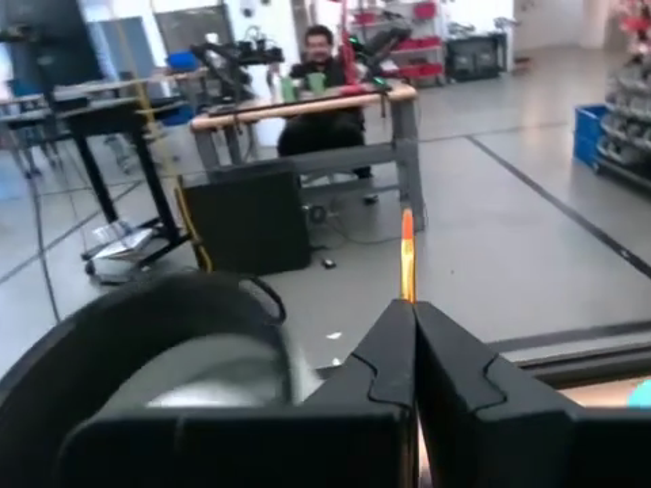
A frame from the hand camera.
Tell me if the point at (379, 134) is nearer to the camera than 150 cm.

no

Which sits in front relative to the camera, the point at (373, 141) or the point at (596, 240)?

the point at (596, 240)

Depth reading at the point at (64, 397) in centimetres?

about 16 cm

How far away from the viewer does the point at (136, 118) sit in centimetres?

about 229 cm

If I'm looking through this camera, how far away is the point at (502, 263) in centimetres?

about 218 cm

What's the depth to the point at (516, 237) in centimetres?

about 239 cm

